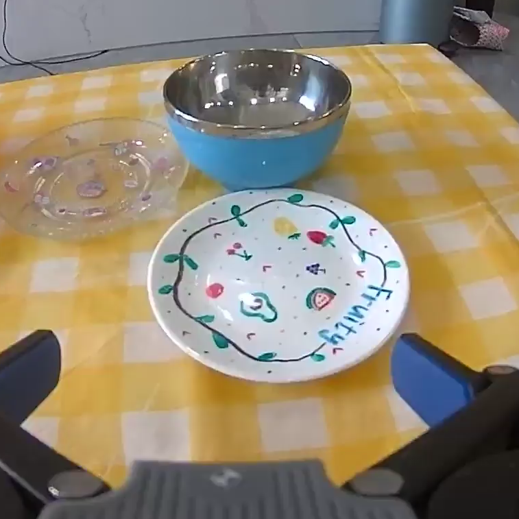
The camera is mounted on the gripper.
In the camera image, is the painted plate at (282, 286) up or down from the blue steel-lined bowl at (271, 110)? down
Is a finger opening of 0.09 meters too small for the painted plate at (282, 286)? yes
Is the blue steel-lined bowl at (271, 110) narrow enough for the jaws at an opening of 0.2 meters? yes
